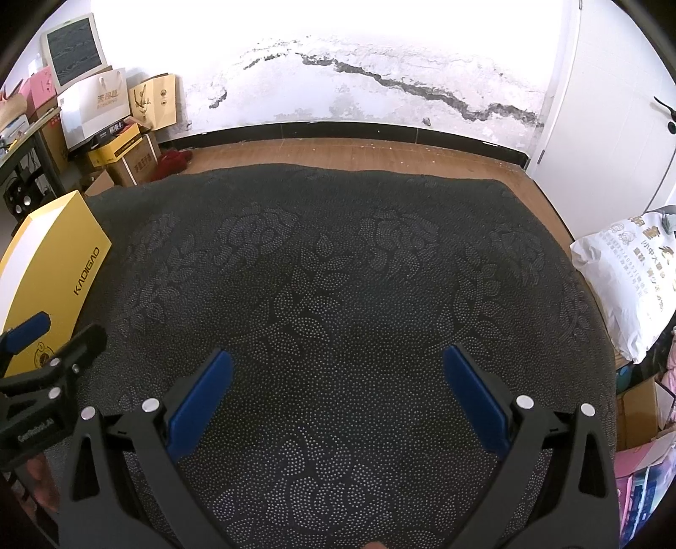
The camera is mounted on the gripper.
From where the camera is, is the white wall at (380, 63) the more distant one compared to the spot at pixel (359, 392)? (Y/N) Y
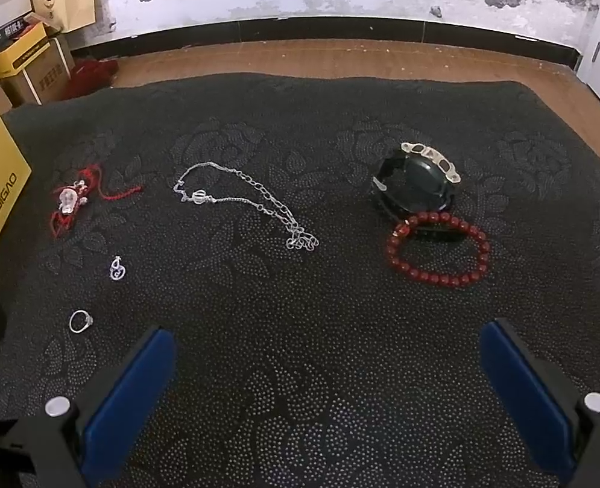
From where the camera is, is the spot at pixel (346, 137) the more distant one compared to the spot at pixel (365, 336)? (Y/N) Y
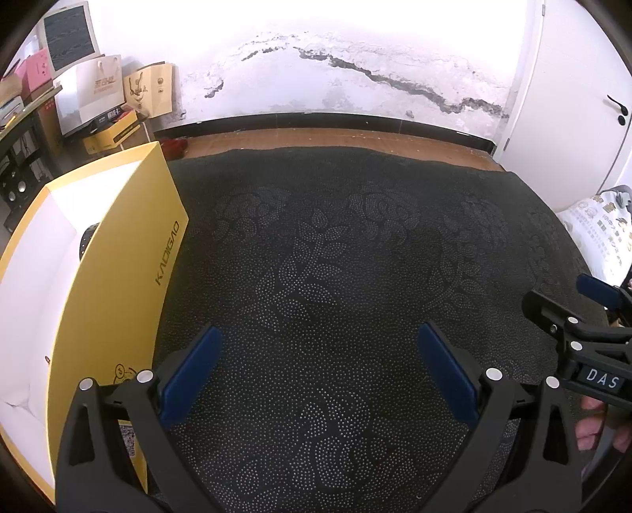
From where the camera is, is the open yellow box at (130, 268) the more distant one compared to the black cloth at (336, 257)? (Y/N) N
